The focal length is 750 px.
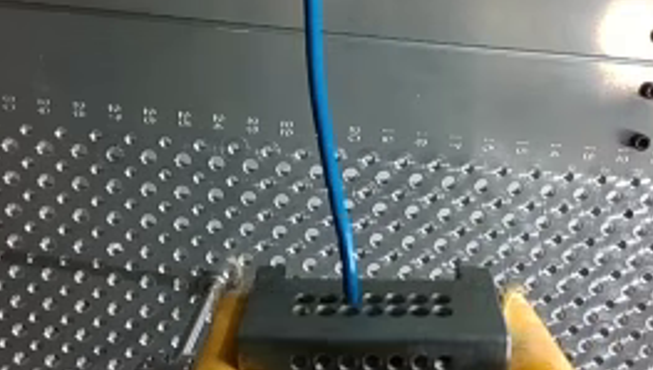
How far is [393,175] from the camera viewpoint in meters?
0.446

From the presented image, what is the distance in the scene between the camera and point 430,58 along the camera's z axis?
426 millimetres

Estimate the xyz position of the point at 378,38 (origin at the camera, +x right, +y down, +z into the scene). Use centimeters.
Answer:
(3.0, -8.3, 42.5)

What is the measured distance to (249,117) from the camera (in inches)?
17.33

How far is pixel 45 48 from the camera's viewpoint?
0.434 m

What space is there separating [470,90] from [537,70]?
3.9cm

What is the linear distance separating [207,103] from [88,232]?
111mm

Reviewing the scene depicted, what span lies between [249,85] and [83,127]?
0.101 m

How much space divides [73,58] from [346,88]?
15.5 cm

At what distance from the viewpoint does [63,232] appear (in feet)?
1.521

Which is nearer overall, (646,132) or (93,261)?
(646,132)

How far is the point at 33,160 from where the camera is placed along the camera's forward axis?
45.2 centimetres

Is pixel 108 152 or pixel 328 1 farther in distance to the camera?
pixel 108 152

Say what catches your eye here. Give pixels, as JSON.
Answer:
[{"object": "blue cable", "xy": [321, 83]}]

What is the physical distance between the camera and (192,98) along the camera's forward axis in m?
0.438

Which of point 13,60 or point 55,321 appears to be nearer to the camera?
point 13,60

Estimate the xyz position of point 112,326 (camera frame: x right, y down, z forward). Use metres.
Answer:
(-0.136, 0.090, 0.480)

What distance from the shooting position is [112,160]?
451mm
